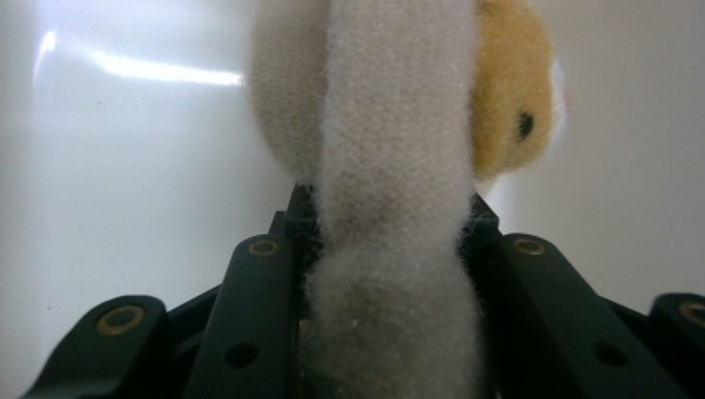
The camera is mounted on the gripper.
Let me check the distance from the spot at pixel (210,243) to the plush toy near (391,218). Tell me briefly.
Around 8.5 centimetres.
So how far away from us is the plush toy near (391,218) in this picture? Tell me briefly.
It's 7.1 centimetres away.
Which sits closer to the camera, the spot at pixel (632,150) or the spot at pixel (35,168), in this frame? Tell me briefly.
The spot at pixel (35,168), by the look of it.
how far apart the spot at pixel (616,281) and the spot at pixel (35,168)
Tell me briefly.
Somewhere around 25.6 centimetres.
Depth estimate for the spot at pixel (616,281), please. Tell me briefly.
18.7 centimetres or so.
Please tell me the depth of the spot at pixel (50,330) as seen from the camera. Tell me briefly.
That's 11.6 centimetres.
